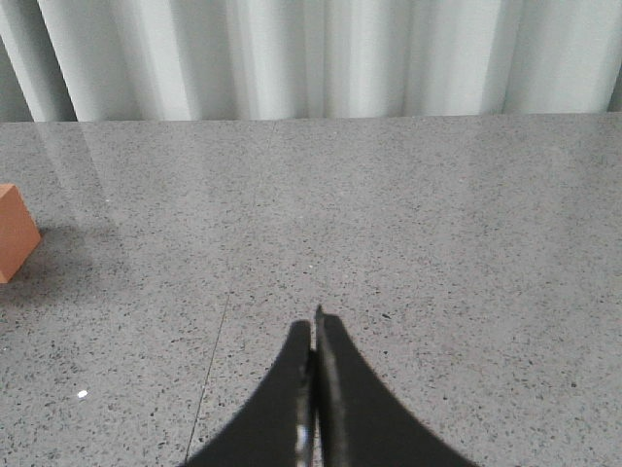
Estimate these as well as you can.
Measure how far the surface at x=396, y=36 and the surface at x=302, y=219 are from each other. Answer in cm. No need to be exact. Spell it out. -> Twenty-nine centimetres.
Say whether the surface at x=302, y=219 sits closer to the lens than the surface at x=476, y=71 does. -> Yes.
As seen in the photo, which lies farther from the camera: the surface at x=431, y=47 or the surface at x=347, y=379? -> The surface at x=431, y=47.
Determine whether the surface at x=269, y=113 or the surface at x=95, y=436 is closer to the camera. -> The surface at x=95, y=436.
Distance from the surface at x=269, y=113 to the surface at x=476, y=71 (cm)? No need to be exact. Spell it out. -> Twenty-eight centimetres.
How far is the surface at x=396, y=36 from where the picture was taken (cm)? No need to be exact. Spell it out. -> Sixty centimetres.
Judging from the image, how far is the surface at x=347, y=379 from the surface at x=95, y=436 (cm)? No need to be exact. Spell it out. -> Twenty-seven centimetres.
